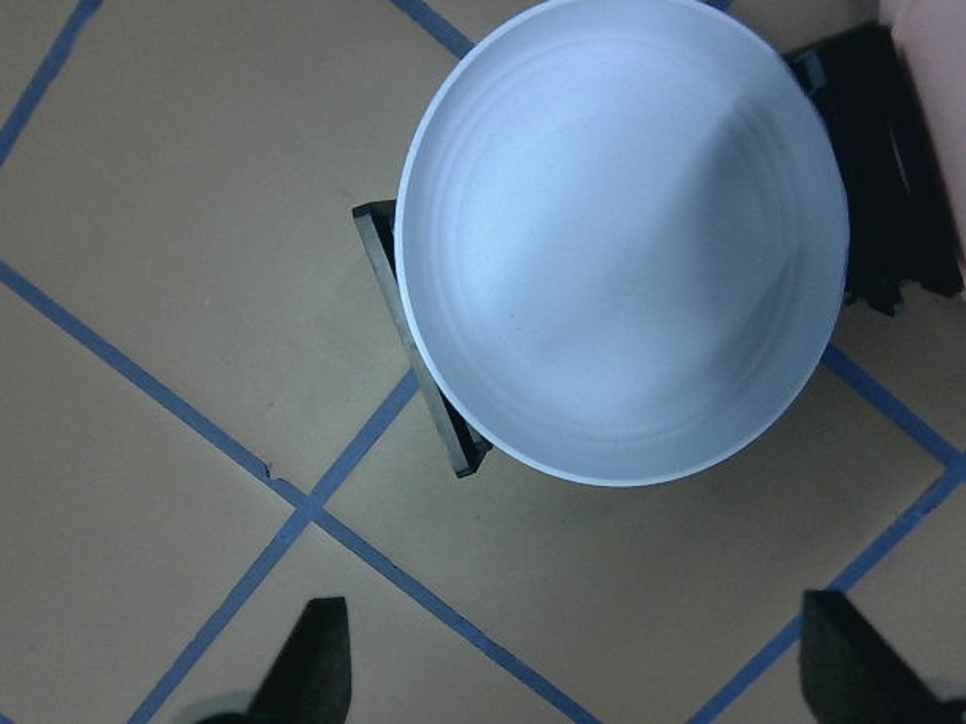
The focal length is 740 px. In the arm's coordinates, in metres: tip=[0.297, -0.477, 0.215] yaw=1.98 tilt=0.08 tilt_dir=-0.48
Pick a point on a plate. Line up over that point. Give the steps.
Plate: at (623, 211)
Spot straight below the gripper: (565, 415)
Gap right in the picture ≈ 0.026 m
Gap up in the picture ≈ 0.088 m
Picture right, in the arm's axes = (cos(yaw), sin(yaw)) = (cos(1.98), sin(1.98)) = (-0.398, 0.917)
Picture up, in the arm's axes = (-sin(yaw), cos(yaw)) = (-0.917, -0.398)
Move = gap right * picture right + gap up * picture up = 0.026 * (-0.398, 0.917) + 0.088 * (-0.917, -0.398) = (-0.091, -0.011) m
New position = tip + move = (0.297, -0.477) + (-0.091, -0.011) = (0.206, -0.488) m
Distance to move = sqrt((-0.091)^2 + (-0.011)^2) = 0.092 m
Lined up already (within 0.02 m)? 0.092 >= 0.02, so no
